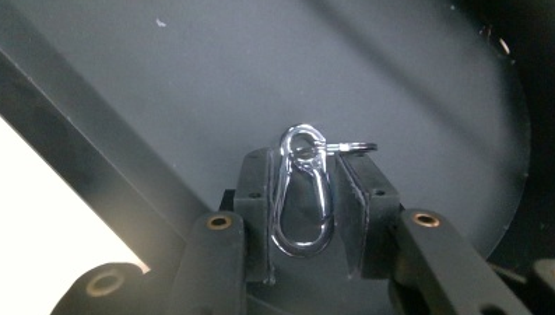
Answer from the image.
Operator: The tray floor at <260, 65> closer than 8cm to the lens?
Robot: No
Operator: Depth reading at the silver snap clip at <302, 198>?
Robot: Approx. 10.5cm
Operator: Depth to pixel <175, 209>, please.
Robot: Approx. 12.6cm
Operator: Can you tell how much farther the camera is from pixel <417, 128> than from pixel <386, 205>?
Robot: Approx. 4.9cm
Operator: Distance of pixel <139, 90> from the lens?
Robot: Approx. 12.6cm
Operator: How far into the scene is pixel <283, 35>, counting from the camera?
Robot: Approx. 12.3cm
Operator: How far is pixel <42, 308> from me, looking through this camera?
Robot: Approx. 13.0cm
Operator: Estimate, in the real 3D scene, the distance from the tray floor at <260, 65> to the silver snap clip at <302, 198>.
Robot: Approx. 5.7cm
